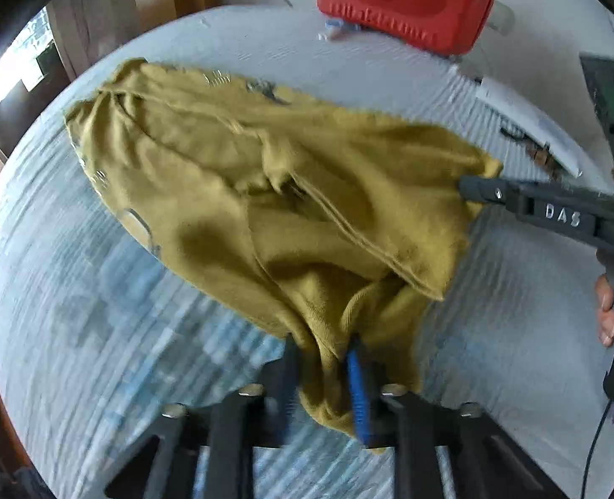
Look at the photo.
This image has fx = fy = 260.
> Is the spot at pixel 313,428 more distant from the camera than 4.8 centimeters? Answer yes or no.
Yes.
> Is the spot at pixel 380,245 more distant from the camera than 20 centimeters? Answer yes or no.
No.
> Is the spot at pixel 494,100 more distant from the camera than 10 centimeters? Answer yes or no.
Yes.
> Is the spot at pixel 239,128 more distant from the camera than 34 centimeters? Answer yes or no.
No.
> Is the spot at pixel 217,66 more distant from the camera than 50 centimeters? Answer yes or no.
No.
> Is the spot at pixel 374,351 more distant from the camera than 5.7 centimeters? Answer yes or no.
Yes.
